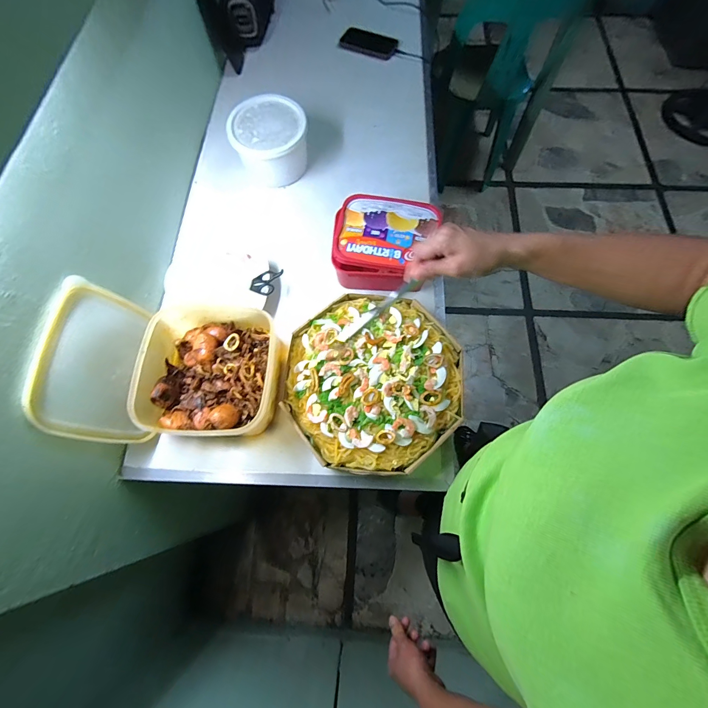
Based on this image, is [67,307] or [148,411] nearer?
[67,307]

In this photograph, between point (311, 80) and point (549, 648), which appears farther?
point (311, 80)

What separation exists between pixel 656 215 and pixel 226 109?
73.96 inches

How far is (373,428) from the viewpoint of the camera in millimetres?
544

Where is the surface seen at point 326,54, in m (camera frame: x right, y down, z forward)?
(-0.079, -0.848, 0.942)

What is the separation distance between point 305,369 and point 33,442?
366 millimetres

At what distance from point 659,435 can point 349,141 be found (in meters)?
0.860

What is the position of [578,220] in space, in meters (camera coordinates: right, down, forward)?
(1.058, -0.630, 1.568)

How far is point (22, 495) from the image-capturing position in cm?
41.2

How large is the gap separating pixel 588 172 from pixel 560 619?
2073mm

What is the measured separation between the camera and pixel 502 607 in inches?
8.69

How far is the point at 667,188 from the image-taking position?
158.7 cm

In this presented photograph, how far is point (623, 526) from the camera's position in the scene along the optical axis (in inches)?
7.64

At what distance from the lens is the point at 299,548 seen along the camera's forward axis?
3.762 ft

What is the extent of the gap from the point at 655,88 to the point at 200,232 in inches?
100.10

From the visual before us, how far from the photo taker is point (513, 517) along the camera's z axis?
0.805ft

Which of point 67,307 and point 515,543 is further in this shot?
point 67,307

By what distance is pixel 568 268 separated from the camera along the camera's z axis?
37.0 centimetres

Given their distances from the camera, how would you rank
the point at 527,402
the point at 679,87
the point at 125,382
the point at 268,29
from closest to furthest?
the point at 125,382 → the point at 268,29 → the point at 527,402 → the point at 679,87

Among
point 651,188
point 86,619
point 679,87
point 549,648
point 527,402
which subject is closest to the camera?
point 549,648

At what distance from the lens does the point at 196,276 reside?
78.9 cm

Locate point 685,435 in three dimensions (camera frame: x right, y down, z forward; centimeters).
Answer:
(19.3, 4.8, 19.3)

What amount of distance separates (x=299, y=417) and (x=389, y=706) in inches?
29.56
